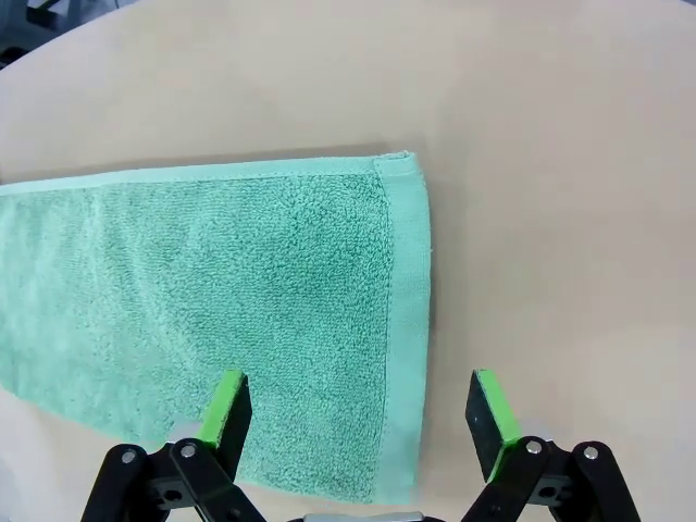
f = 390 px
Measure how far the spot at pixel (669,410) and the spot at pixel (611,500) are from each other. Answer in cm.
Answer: 15.0 cm
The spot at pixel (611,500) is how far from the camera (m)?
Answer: 0.066 m
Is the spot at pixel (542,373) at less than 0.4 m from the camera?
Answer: yes
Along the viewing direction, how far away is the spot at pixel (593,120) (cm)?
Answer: 14.2 cm
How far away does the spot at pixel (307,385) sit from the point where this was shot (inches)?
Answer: 7.2 in
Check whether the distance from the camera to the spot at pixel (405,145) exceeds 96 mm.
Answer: yes
